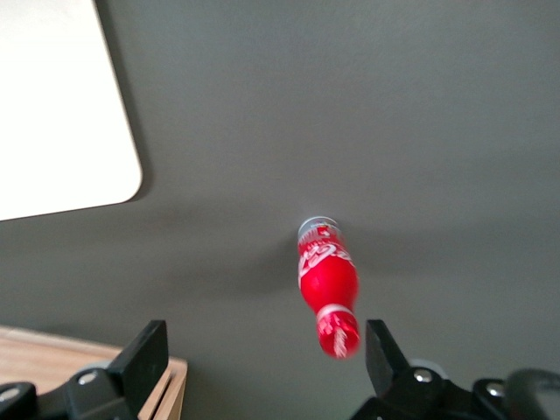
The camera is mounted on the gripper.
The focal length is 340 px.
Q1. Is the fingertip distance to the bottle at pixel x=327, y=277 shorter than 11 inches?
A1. yep

